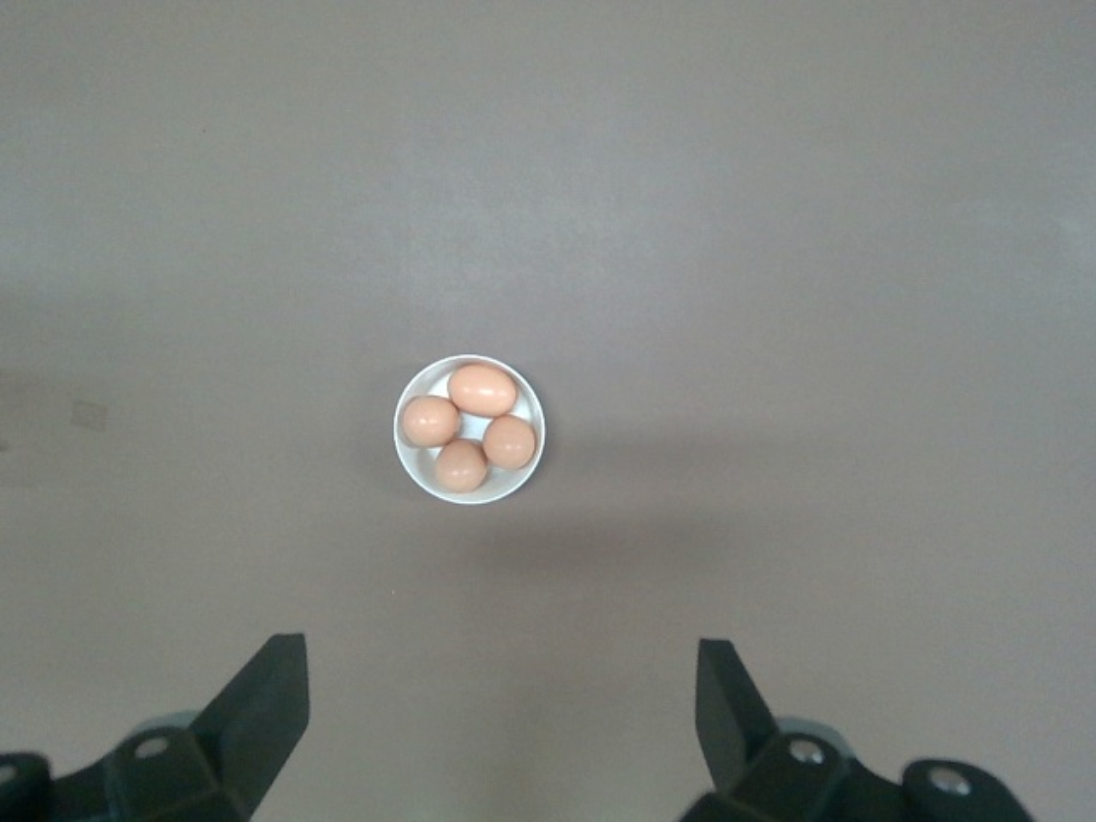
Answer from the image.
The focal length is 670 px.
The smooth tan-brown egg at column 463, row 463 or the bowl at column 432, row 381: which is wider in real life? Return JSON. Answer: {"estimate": "bowl"}
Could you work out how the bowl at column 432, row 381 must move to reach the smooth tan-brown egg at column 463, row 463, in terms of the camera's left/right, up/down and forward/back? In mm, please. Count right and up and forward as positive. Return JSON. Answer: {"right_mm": 28, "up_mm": -66, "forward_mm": -20}
